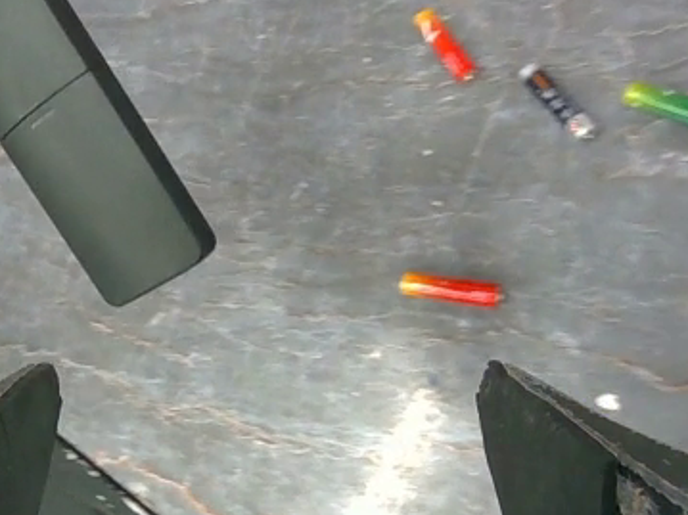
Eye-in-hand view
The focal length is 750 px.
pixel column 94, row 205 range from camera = 192 millimeters
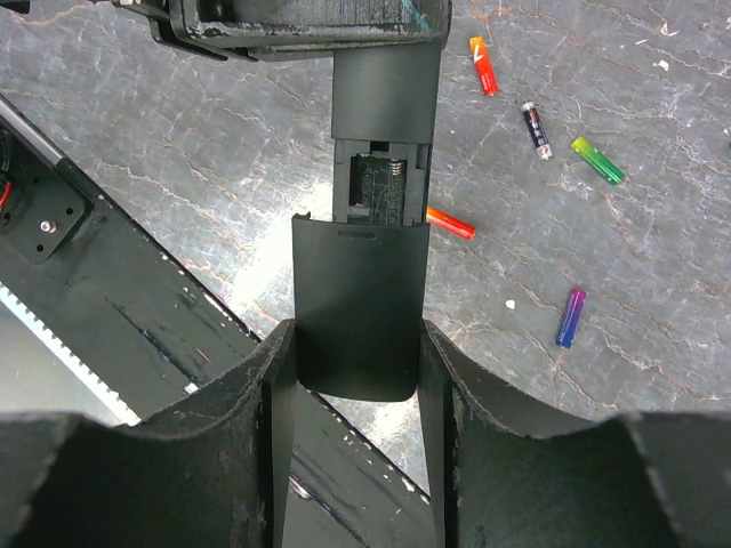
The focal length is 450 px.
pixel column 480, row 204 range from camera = 333 millimeters
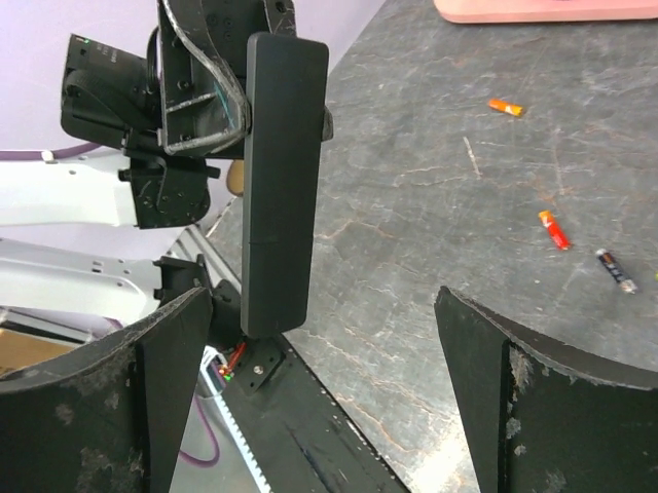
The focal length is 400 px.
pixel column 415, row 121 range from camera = 546 millimeters
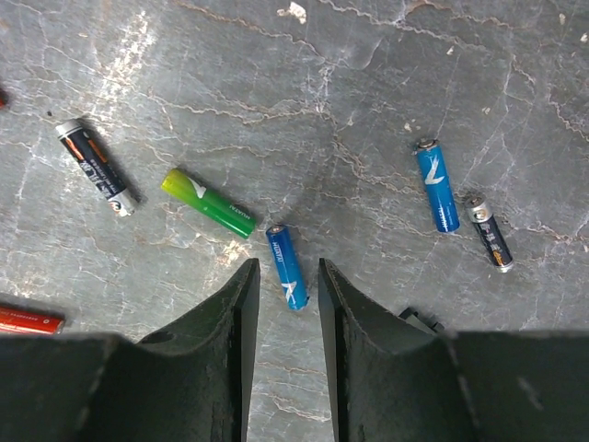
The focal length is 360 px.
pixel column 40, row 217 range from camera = 158 millimeters
